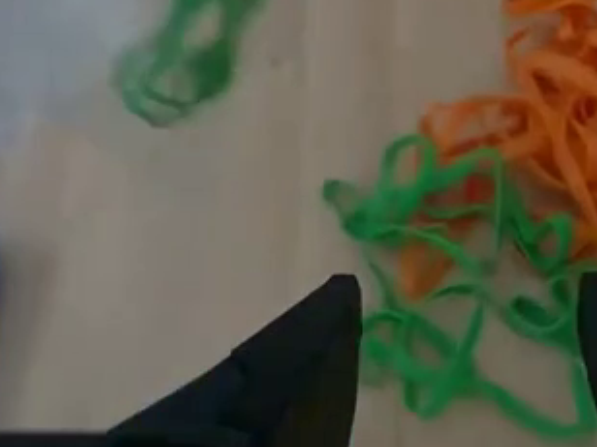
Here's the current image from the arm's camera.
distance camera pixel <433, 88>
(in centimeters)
25.3 cm.
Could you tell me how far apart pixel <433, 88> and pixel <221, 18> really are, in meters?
0.128 m.
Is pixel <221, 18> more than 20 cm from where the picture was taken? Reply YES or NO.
YES.
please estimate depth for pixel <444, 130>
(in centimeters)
22.5 cm.
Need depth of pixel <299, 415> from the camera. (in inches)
2.8 in.
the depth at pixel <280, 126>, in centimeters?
28.4 cm.
